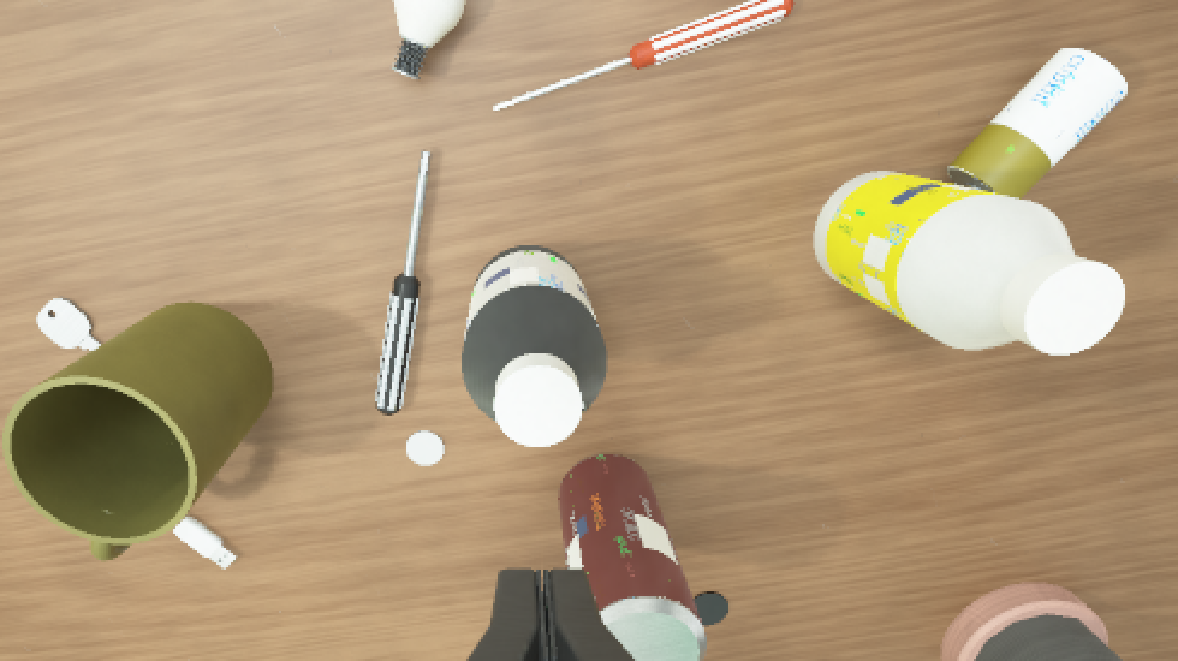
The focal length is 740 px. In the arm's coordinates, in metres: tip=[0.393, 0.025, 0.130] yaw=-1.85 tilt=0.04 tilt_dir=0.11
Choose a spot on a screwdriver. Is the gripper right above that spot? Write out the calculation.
Screwdriver: at (402, 311)
Going straight down, the gripper lands at: (530, 425)
Gap right in the picture ≈ -0.060 m
Gap up in the picture ≈ 0.014 m
Picture right, in the arm's axes = (cos(yaw), sin(yaw)) = (cos(-1.85), sin(-1.85)) = (-0.276, -0.961)
Picture up, in the arm's axes = (-sin(yaw), cos(yaw)) = (0.961, -0.276)
Move = gap right · picture right + gap up · picture up = -0.060 · (-0.276, -0.961) + 0.014 · (0.961, -0.276) = (0.030, 0.054) m
Goal = tip + move = (0.393, 0.025) + (0.030, 0.054) = (0.423, 0.079) m
Distance to move = √(0.030² + 0.054²) = 0.062 m
Lined up (within 0.02 m)? 0.062 ≥ 0.02, so no
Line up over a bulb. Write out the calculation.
Bulb: at (424, 8)
Going straight down, the gripper lands at: (530, 425)
Gap right in the picture ≈ -0.041 m
Gap up in the picture ≈ 0.144 m
Picture right, in the arm's axes = (cos(yaw), sin(yaw)) = (cos(-1.85), sin(-1.85)) = (-0.276, -0.961)
Picture up, in the arm's axes = (-sin(yaw), cos(yaw)) = (0.961, -0.276)
Move = gap right · picture right + gap up · picture up = -0.041 · (-0.276, -0.961) + 0.144 · (0.961, -0.276) = (0.150, 0.000) m
Goal = tip + move = (0.393, 0.025) + (0.150, 0.000) = (0.543, 0.025) m
Distance to move = √(0.150² + 0.000²) = 0.150 m
Lined up to begin with (within 0.02 m)? 0.150 ≥ 0.02, so no
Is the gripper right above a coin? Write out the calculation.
Coin: at (424, 448)
Going straight down, the gripper lands at: (530, 425)
Gap right in the picture ≈ -0.054 m
Gap up in the picture ≈ -0.066 m
Picture right, in the arm's axes = (cos(yaw), sin(yaw)) = (cos(-1.85), sin(-1.85)) = (-0.276, -0.961)
Picture up, in the arm's axes = (-sin(yaw), cos(yaw)) = (0.961, -0.276)
Move = gap right · picture right + gap up · picture up = -0.054 · (-0.276, -0.961) + (-0.066) · (0.961, -0.276) = (-0.049, 0.070) m
Goal = tip + move = (0.393, 0.025) + (-0.049, 0.070) = (0.344, 0.095) m
Distance to move = √((-0.049)² + 0.070²) = 0.085 m
Lined up (within 0.02 m)? 0.085 ≥ 0.02, so no
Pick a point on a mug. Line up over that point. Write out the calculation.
Mug: at (123, 448)
Going straight down, the gripper lands at: (530, 425)
Gap right in the picture ≈ -0.195 m
Gap up in the picture ≈ -0.046 m
Picture right, in the arm's axes = (cos(yaw), sin(yaw)) = (cos(-1.85), sin(-1.85)) = (-0.276, -0.961)
Picture up, in the arm's axes = (-sin(yaw), cos(yaw)) = (0.961, -0.276)
Move = gap right · picture right + gap up · picture up = -0.195 · (-0.276, -0.961) + (-0.046) · (0.961, -0.276) = (0.010, 0.200) m
Goal = tip + move = (0.393, 0.025) + (0.010, 0.200) = (0.403, 0.225) m
Distance to move = √(0.010² + 0.200²) = 0.200 m
Lined up to begin with (within 0.02 m)? 0.200 ≥ 0.02, so no
